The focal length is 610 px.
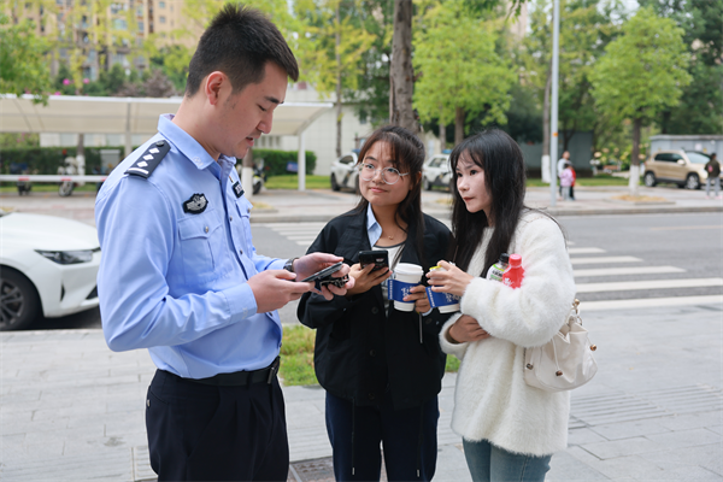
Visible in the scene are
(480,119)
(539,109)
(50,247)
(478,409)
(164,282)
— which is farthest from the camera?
(539,109)

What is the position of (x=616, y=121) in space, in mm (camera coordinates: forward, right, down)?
(30000, 12528, -5894)

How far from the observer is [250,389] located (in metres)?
1.92

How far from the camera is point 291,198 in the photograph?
21719 mm

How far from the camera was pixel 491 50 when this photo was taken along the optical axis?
27094 millimetres

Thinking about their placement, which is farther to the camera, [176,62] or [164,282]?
[176,62]

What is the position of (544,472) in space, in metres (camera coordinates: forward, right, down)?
(2.25, 0.67, 0.86)

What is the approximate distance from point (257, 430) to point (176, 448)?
0.25 meters

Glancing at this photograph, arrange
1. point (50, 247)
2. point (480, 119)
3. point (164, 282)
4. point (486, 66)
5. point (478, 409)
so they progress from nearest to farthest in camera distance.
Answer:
point (164, 282) → point (478, 409) → point (50, 247) → point (486, 66) → point (480, 119)

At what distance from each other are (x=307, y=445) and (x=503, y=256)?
1998mm

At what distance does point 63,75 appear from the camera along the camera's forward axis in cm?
4672

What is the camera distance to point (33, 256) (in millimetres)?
5895

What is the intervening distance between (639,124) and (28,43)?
20.7 m

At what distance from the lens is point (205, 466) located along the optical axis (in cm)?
183

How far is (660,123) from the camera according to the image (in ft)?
123

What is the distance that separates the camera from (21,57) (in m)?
11.7

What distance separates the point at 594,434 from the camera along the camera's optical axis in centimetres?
379

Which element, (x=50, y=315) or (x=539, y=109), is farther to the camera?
(x=539, y=109)

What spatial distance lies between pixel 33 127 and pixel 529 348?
22.6 meters

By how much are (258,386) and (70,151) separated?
27.4m

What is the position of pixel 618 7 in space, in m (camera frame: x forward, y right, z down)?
(34.84, 14.69, -13.31)

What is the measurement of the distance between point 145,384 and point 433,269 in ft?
10.6

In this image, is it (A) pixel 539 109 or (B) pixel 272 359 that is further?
(A) pixel 539 109
